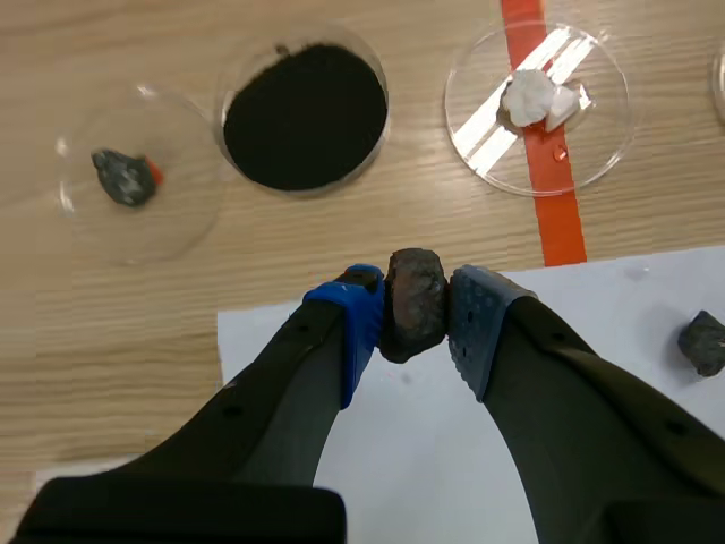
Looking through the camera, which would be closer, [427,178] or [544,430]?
[544,430]

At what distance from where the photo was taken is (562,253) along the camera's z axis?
21.5 cm

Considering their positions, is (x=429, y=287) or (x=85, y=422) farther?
(x=85, y=422)

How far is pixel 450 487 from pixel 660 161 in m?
0.19

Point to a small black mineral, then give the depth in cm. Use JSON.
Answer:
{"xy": [705, 341], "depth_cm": 19.0}

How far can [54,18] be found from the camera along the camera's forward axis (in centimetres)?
24.1

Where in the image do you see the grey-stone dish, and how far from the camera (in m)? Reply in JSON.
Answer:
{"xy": [180, 215], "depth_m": 0.227}

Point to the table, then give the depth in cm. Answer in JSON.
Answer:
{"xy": [91, 330], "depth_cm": 22.6}

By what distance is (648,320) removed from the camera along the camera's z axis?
21.0 centimetres

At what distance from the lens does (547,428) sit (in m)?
0.10

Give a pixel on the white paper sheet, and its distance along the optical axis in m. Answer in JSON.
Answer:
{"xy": [633, 285], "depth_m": 0.211}

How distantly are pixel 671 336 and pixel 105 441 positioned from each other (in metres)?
0.28

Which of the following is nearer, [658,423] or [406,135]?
[658,423]

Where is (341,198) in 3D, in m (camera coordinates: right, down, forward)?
(-0.012, -0.041, 0.224)

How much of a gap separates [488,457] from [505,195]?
12.6cm

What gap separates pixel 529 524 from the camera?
205 mm

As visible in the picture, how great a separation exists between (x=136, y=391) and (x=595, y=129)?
26.3 cm

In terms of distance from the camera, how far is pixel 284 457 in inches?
3.28

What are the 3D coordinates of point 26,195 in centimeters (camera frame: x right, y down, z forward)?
(-18.0, -4.5, 23.4)

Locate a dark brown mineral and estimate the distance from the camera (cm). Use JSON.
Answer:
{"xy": [414, 296], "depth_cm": 13.4}

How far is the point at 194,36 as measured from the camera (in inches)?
9.27

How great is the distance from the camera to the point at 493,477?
208 millimetres

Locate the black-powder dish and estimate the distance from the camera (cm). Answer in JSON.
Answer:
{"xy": [385, 86], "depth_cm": 22.3}
